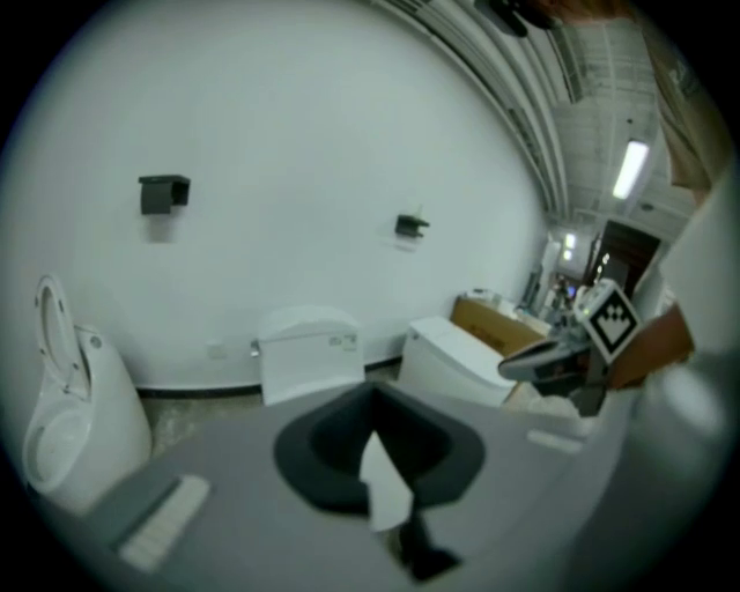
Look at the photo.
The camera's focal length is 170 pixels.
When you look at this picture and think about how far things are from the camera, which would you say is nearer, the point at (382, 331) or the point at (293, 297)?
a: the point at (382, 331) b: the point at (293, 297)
b
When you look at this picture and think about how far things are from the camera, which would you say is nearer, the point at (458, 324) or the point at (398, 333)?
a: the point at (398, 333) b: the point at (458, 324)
a
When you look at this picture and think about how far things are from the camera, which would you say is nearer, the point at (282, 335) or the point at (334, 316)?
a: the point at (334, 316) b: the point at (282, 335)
b
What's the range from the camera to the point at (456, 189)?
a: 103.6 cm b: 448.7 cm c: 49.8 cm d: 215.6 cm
a
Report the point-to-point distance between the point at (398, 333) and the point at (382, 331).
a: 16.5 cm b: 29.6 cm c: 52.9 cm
a
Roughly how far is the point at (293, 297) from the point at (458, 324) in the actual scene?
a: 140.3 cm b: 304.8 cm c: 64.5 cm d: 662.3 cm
a
